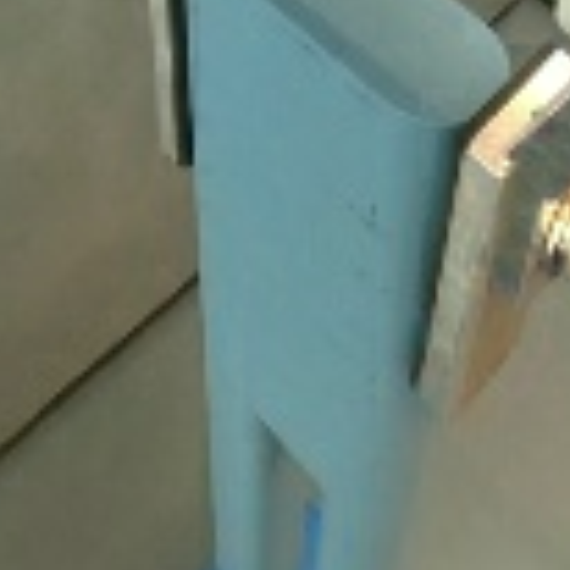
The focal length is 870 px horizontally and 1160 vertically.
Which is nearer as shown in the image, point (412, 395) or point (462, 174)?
point (462, 174)

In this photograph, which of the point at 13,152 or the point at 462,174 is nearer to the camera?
the point at 462,174

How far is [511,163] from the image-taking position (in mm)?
111

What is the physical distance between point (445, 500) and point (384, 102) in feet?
1.14

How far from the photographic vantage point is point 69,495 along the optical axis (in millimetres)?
438

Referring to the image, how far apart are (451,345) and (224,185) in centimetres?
4.9

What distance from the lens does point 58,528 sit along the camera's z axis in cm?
42.8

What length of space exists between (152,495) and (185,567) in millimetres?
36

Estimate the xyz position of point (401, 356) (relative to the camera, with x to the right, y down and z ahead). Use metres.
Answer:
(0.019, 0.009, 0.142)

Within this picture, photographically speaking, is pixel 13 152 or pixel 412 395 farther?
pixel 13 152

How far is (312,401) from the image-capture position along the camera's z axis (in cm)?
16.6

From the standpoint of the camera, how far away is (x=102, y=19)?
0.47 metres

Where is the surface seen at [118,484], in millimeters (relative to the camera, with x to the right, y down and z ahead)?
(-86, 78, 443)

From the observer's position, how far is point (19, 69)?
0.45m

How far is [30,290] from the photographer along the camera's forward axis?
17.76 inches

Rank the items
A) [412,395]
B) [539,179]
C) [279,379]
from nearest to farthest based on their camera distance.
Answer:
[539,179] < [412,395] < [279,379]

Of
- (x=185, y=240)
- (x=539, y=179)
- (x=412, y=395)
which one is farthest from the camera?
(x=185, y=240)

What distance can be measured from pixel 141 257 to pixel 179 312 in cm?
3.5

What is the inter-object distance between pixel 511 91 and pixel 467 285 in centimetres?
2.0

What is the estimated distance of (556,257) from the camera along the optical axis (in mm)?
122

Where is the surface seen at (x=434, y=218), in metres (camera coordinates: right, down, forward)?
(0.021, -0.007, 0.124)

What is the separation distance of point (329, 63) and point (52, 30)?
0.36m

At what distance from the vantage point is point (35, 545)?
42.2 cm
